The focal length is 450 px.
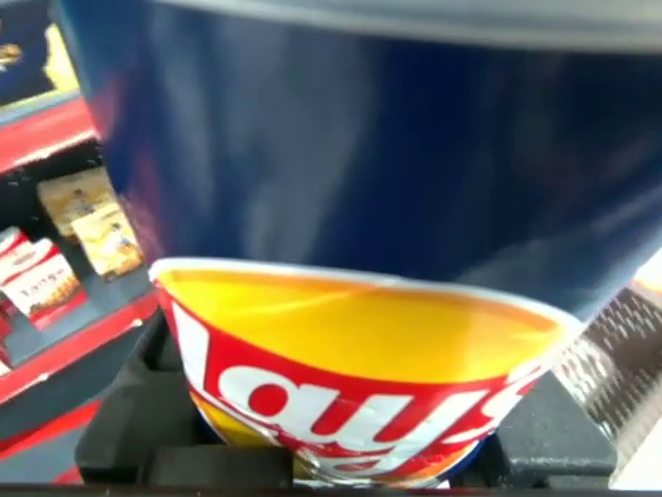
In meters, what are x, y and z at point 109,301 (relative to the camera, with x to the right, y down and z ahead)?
(-0.414, 0.100, 0.796)

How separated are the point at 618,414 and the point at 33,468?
3.304ft

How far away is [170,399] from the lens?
0.252 feet

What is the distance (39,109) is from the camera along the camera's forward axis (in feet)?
1.468

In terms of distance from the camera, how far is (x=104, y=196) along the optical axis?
0.804 meters

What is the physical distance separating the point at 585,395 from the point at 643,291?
117 millimetres

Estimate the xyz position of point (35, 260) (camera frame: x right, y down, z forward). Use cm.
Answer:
(-48.1, 1.9, 67.8)

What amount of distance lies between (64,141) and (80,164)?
1.264ft

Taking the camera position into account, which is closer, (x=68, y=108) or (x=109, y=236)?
(x=68, y=108)

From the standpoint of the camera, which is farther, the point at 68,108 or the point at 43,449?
the point at 43,449

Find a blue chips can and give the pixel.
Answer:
(373,164)

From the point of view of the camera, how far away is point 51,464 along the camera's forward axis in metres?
0.854

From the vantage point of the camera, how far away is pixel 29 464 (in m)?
0.850

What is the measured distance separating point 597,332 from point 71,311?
2.648 ft

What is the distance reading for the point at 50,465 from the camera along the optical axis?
85.2cm

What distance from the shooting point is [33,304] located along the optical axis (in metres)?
0.726

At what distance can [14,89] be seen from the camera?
0.435m
